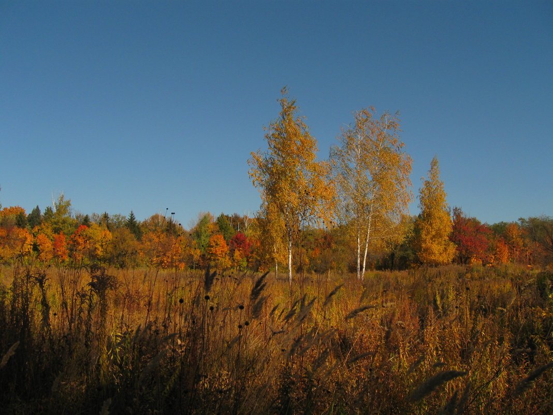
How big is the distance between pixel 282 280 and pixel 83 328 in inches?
434

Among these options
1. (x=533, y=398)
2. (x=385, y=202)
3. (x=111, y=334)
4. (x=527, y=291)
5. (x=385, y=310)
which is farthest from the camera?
(x=385, y=202)

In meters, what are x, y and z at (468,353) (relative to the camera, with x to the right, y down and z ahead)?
(1.48, 1.12, 2.81)

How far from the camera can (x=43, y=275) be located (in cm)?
332

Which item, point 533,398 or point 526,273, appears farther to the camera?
point 526,273

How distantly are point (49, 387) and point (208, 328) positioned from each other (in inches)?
46.7

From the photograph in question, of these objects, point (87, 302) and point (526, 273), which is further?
point (526, 273)

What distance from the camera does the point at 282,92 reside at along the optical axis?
17.4m

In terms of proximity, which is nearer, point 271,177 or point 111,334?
point 111,334

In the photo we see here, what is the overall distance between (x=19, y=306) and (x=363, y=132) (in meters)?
18.9

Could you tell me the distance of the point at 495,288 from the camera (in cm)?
858

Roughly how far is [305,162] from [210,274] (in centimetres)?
1449

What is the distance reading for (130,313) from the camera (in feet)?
15.8

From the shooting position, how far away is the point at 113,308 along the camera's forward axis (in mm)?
4672

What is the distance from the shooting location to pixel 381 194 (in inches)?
779

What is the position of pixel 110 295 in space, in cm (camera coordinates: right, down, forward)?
(-258, 136, 568)

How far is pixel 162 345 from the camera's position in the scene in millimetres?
2775

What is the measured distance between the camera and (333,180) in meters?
18.2

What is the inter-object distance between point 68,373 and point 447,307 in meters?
4.26

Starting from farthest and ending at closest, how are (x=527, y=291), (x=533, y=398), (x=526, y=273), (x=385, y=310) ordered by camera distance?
1. (x=526, y=273)
2. (x=527, y=291)
3. (x=385, y=310)
4. (x=533, y=398)

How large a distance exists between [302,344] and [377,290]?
20.8ft

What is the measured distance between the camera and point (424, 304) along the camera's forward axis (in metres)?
6.95

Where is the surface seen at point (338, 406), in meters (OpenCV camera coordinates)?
(0.45, 1.43, 2.63)
